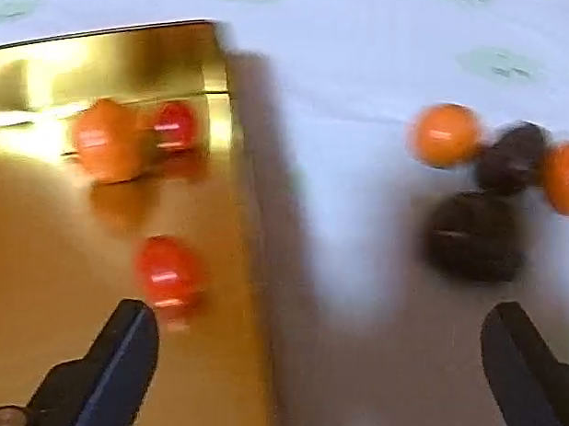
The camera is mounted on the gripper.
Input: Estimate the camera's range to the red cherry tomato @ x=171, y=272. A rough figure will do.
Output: 22cm, roughly.
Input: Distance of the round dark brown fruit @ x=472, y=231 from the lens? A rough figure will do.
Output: I'd estimate 24cm.
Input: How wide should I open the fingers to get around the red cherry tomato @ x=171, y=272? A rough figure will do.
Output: It measures about 3cm.
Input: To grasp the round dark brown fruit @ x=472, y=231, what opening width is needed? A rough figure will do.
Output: Around 5cm across.
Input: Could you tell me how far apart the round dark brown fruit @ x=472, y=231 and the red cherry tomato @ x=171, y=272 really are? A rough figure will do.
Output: They're about 13cm apart.
